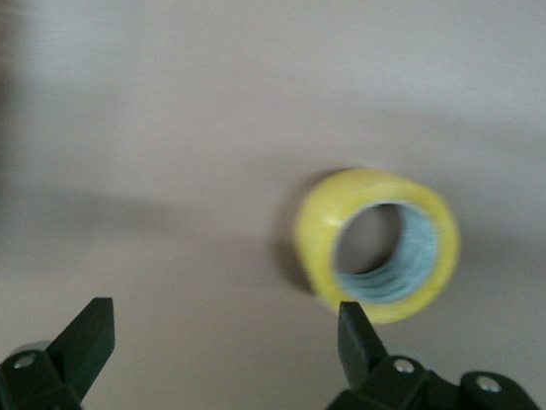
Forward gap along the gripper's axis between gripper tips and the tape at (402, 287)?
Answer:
12.1 cm
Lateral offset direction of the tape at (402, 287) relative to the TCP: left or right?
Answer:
right
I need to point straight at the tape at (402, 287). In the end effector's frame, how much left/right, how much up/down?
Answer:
right 12.4 cm, down 3.1 cm
